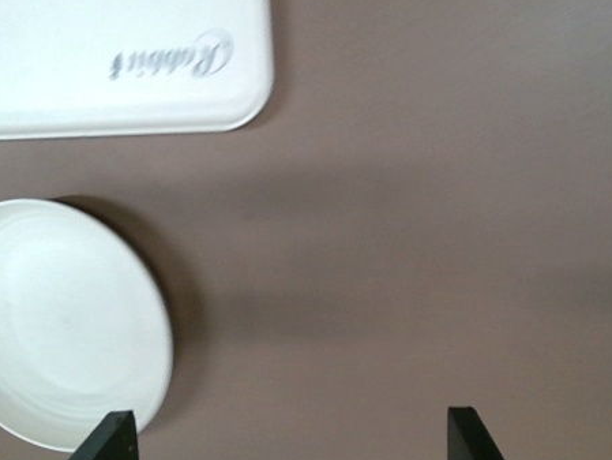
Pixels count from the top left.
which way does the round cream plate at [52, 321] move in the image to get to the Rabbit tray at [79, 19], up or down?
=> Up
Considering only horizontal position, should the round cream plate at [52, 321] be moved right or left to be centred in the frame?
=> Right
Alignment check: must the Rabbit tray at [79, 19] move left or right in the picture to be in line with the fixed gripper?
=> Right
